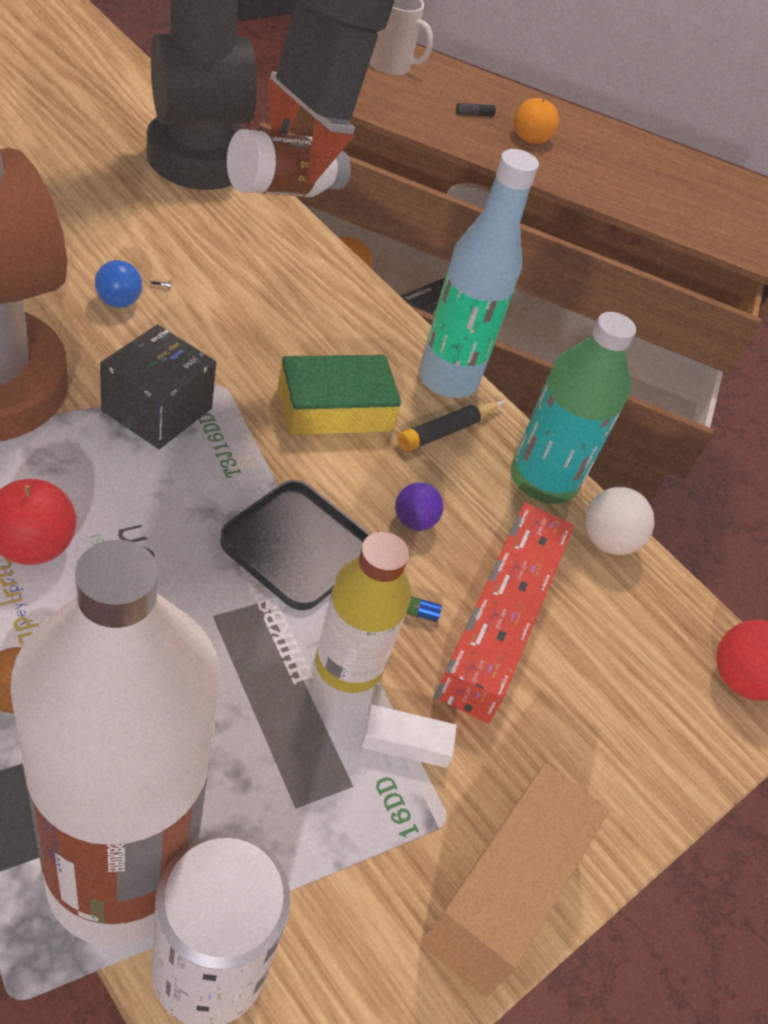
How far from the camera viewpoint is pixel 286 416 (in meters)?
0.875

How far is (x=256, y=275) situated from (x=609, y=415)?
1.310ft

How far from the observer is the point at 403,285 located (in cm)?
172.9

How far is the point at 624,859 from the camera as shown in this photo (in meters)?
0.681

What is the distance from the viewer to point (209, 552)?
30.52 inches

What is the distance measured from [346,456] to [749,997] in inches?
42.84

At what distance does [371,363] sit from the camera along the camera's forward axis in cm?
89.5

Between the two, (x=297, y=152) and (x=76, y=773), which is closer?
(x=76, y=773)

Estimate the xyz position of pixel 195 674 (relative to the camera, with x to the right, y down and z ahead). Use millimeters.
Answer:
(-79, 68, 423)

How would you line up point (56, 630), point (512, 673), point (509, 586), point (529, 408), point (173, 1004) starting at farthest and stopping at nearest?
point (529, 408) → point (509, 586) → point (512, 673) → point (173, 1004) → point (56, 630)

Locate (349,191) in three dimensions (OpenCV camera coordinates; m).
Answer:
(-0.054, -0.502, 1.574)

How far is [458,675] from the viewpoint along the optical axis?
703 mm

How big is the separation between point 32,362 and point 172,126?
37.5 cm

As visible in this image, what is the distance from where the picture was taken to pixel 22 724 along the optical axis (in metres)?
0.414

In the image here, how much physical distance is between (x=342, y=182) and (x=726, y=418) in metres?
1.657

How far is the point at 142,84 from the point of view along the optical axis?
118.7 centimetres

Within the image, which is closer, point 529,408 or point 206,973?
point 206,973
